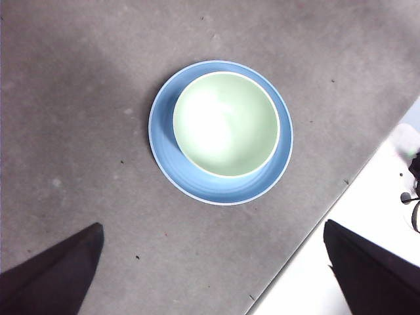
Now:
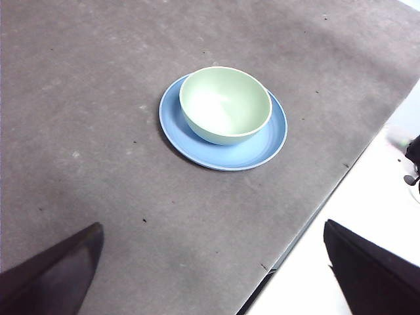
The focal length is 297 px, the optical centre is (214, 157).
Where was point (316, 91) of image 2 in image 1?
[332, 80]
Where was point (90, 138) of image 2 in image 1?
[70, 160]
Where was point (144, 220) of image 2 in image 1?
[137, 257]
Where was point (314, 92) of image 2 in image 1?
[330, 81]
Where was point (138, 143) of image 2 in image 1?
[125, 163]
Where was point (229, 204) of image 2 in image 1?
[223, 234]
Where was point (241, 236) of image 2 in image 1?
[232, 268]
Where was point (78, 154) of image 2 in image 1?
[59, 182]
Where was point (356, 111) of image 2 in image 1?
[371, 109]
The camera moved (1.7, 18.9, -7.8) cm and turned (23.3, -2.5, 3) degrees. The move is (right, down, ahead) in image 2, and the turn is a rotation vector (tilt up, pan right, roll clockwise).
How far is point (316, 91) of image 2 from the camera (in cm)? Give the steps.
Match in image 1: (332, 80)
Lens distortion: small
Corrected for the turn = (332, 80) rotated by (-23.3, 2.5, -3) degrees = (343, 196)
Shift in y = 196 − 91 = 105 px
Pixels from centre = 196 − 157 = 39 px
Depth = (focal length × move down − pixels from centre × move ahead) / shift = (297 × 18.9 − 39 × (-7.8)) / 105 = (5613.3 − (-304.2)) / 105 = 5917.5 / 105 = 56.4 cm
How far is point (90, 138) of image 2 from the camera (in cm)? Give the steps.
Match in image 1: (70, 160)
Lens distortion: small
Corrected for the turn = (70, 160) rotated by (-23.3, 2.5, -3) degrees = (76, 295)
Shift in y = 295 − 138 = 157 px
Pixels from centre = 295 − 157 = 138 px
Depth = (focal length × move down − pixels from centre × move ahead) / shift = (297 × 18.9 − 138 × (-7.8)) / 157 = (5613.3 − (-1076.4)) / 157 = 6689.7 / 157 = 42.6 cm
